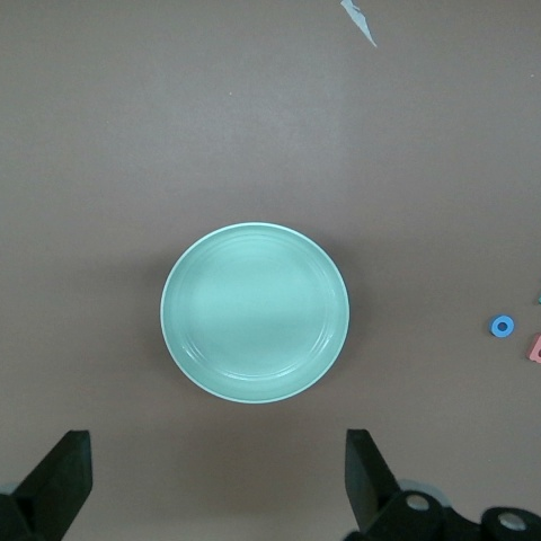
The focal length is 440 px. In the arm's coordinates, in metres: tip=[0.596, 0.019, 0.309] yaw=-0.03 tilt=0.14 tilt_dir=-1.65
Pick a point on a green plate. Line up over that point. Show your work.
Green plate: at (255, 312)
Going straight down, the gripper lands at: (239, 266)
Error right in the image ≈ 0.017 m
Error up in the image ≈ -0.052 m
Image right, in the arm's axes = (cos(yaw), sin(yaw)) = (cos(-0.03), sin(-0.03)) = (1.000, -0.030)
Image up, in the arm's axes = (-sin(yaw), cos(yaw)) = (0.030, 1.000)
Move = error right * image right + error up * image up = 0.017 * (1.000, -0.030) + (-0.052) * (0.030, 1.000) = (0.015, -0.053) m
Goal = tip + move = (0.596, 0.019) + (0.015, -0.053) = (0.611, -0.034) m
Length of the move = sqrt(0.015^2 + (-0.053)^2) = 0.055 m
Lined up to begin with (within 0.02 m)? 0.055 >= 0.02, so no
